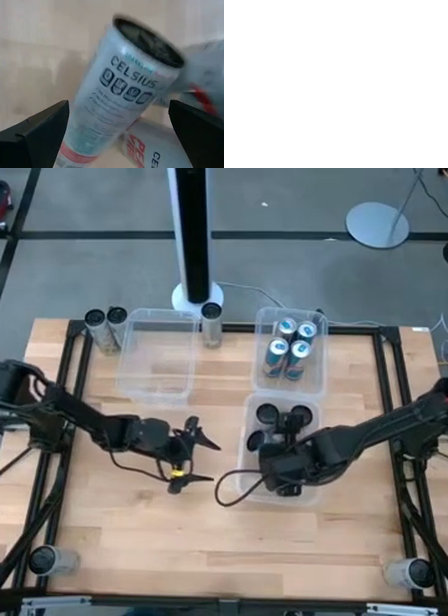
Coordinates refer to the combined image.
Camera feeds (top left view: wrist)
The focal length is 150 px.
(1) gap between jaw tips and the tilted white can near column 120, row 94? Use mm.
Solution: Something like 19 millimetres.
